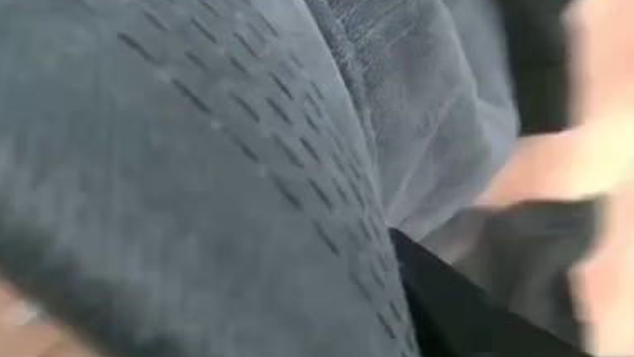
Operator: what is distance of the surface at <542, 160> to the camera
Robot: The depth is 40.7 cm.
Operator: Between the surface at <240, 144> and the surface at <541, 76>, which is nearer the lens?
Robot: The closer one is the surface at <240, 144>.
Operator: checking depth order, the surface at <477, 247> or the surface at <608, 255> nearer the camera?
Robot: The surface at <477, 247> is closer to the camera.
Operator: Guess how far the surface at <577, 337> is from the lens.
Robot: Approximately 34.8 cm.
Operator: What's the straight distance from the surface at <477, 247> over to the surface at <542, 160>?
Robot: 13.2 cm
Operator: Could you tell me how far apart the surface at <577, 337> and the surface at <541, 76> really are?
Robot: roughly 17.0 cm
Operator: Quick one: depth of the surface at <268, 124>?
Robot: Depth: 6.6 cm.
